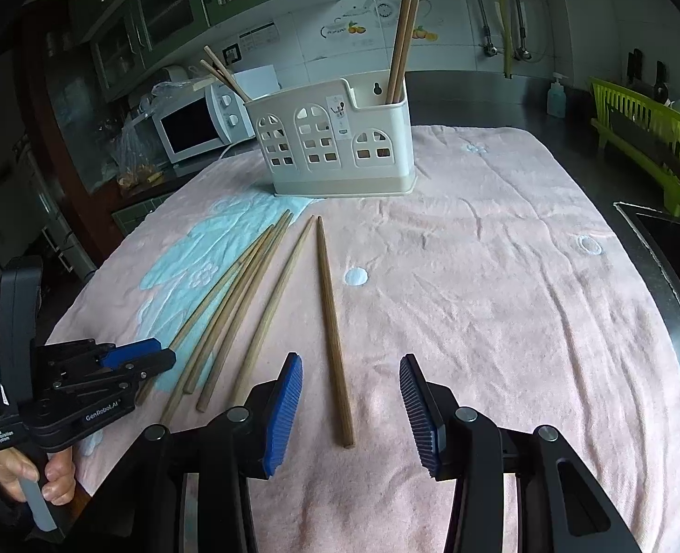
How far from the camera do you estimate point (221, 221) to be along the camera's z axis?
372 millimetres

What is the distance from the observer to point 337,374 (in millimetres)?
168

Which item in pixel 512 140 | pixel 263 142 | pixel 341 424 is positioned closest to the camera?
pixel 341 424

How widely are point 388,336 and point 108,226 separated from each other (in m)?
1.431

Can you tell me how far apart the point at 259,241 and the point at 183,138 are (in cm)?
92.7

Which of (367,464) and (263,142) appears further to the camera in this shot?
(263,142)

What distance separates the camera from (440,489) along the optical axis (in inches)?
4.21

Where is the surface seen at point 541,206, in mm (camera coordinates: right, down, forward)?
(218, -79, 251)

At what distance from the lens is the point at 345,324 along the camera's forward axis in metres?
0.201

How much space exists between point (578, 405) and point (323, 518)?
0.157 meters

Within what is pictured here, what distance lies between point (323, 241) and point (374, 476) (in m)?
0.208

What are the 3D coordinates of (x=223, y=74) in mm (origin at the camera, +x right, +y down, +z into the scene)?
(-141, -245, 263)

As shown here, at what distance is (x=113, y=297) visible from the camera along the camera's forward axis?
311 mm

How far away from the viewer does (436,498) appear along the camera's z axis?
10.4 cm

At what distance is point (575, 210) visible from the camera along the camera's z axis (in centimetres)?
23.6

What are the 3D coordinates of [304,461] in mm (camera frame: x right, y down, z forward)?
(-20, 102, 134)

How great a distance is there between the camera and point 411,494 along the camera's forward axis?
0.109 m

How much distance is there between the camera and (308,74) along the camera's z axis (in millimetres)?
950

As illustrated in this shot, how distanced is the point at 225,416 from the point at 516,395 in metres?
0.149

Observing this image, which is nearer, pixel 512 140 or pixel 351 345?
pixel 351 345

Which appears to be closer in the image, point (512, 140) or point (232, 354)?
point (232, 354)

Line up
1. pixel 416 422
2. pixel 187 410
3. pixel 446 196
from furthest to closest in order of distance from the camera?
pixel 446 196
pixel 187 410
pixel 416 422

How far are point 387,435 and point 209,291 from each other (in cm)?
21.2
